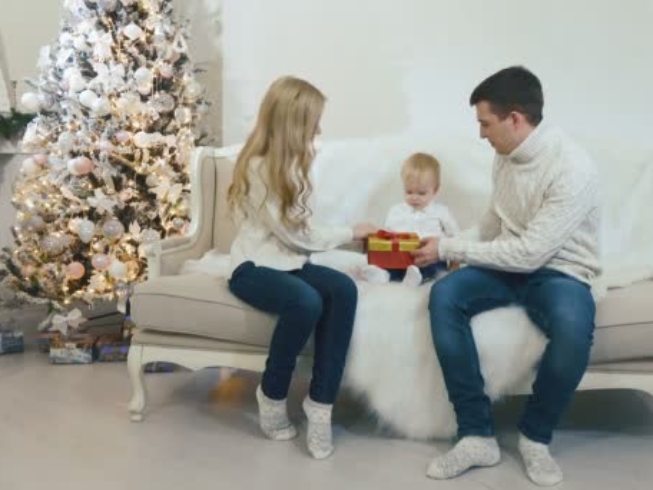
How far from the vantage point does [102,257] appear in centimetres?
331

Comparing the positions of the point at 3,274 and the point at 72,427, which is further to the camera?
the point at 3,274

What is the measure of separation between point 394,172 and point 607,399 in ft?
4.31

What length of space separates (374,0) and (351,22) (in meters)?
0.19

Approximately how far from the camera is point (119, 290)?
3358 mm

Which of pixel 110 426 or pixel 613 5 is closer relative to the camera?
pixel 110 426

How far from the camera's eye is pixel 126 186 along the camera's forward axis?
3447mm

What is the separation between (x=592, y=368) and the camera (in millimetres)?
2130

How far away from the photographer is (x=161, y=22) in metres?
3.49

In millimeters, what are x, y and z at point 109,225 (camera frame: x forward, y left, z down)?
(3325, 1027, -92)

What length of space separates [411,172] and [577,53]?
3.47 feet

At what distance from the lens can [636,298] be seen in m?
2.14

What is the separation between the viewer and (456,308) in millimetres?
2116

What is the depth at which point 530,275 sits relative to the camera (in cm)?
225

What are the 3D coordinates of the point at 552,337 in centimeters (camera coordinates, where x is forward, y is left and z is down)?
(201, -67, 28)

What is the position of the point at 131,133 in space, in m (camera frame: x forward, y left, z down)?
(3.39, 0.95, -0.54)

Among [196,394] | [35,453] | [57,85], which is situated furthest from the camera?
[57,85]

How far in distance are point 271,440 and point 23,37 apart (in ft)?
10.7

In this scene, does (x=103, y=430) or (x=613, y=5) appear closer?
(x=103, y=430)

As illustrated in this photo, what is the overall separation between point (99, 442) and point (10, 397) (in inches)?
26.2

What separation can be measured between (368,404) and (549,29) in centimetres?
200

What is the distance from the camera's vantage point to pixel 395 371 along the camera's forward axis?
2186 mm

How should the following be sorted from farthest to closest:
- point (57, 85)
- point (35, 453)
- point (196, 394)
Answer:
point (57, 85) → point (196, 394) → point (35, 453)
